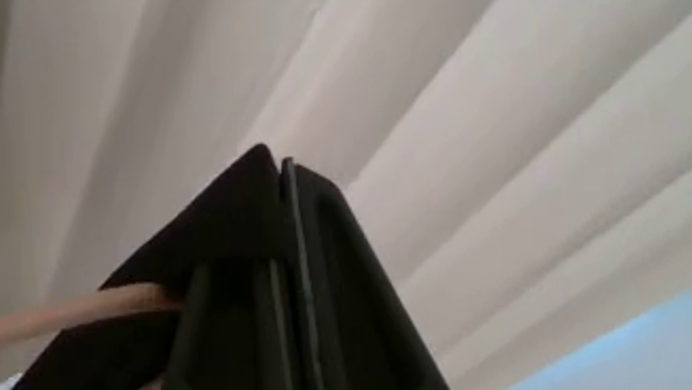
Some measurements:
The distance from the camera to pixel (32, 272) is 92.8 centimetres.
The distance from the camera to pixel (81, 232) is 84.9 centimetres.
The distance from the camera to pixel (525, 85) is 71.6 centimetres.
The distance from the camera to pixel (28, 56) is 57.6 centimetres.
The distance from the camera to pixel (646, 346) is 111.0 centimetres.
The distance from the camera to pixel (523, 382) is 126.5 centimetres.
